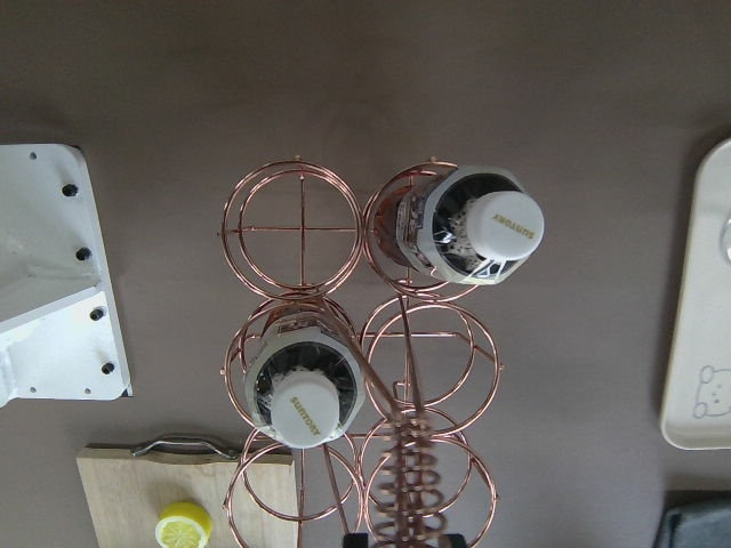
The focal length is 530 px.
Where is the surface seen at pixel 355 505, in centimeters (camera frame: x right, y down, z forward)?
(-1.1, 24.2, 56.4)

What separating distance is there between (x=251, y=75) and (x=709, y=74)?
0.343 metres

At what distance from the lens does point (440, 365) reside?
0.492m

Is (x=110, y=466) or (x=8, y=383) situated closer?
(x=8, y=383)

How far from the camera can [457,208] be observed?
256 millimetres

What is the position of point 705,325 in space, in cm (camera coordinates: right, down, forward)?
(28.9, 4.2, 45.1)

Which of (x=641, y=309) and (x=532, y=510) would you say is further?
(x=532, y=510)

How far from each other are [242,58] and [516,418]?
15.62 inches

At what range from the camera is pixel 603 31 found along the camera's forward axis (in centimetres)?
38.3

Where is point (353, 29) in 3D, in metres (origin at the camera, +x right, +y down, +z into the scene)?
(-0.009, -0.187, 0.400)

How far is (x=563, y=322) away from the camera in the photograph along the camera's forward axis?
0.464 meters

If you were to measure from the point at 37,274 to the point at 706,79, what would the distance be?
0.551 metres

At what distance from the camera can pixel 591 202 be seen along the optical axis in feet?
1.398

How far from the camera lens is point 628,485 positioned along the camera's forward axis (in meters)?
0.516

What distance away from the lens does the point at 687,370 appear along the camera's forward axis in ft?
1.531

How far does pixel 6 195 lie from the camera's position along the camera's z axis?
1.536ft

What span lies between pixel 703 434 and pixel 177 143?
1.758ft

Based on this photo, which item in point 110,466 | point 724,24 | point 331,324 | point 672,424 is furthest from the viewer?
point 110,466

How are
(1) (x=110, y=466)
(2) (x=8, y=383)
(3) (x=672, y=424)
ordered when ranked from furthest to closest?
(1) (x=110, y=466), (2) (x=8, y=383), (3) (x=672, y=424)

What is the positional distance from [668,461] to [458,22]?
1.437ft

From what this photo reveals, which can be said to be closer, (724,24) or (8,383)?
(724,24)

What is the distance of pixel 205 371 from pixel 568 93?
1.329ft

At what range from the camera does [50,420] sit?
56.5cm
